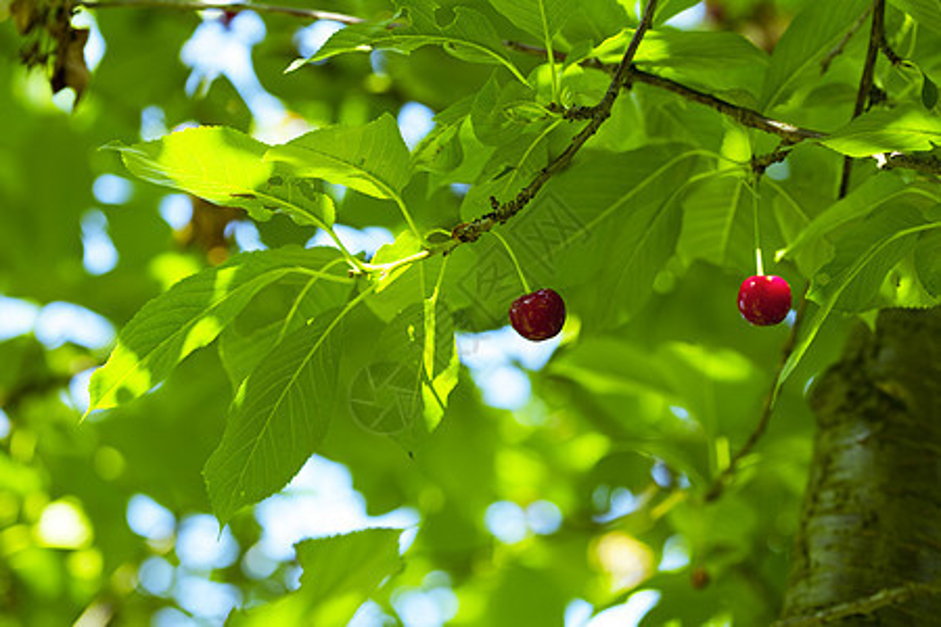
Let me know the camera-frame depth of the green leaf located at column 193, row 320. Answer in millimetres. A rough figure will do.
About 556 millimetres from the camera.
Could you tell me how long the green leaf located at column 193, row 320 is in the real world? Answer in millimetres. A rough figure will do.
Roughly 100 millimetres at its longest.
